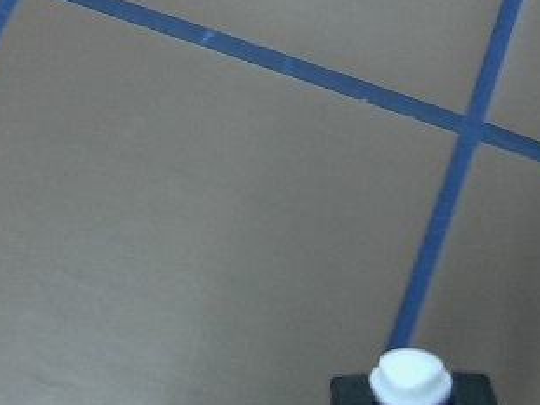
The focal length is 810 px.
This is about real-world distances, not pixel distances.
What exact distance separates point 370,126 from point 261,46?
0.069 meters

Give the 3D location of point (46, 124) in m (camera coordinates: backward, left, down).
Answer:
(-0.402, 0.108, -0.038)

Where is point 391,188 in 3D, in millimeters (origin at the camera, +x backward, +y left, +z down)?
(-392, -60, -7)

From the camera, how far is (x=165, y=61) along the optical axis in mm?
404

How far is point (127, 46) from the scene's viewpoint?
1.331ft

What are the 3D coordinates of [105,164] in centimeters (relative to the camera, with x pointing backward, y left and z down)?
(-39.8, 7.9, -1.9)

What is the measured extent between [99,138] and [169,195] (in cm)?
4.4

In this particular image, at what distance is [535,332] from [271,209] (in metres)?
0.139

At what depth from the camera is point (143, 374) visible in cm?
38.5

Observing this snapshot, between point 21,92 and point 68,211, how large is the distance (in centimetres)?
6.4

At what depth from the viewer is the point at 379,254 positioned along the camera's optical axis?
38.8 centimetres

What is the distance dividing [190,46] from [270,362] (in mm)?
159

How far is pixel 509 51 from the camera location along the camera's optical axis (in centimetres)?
39.9

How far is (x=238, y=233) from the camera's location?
392 millimetres

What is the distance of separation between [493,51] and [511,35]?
0.013 m

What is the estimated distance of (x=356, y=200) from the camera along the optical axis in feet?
1.286

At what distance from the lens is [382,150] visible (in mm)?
395

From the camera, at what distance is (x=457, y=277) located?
386mm
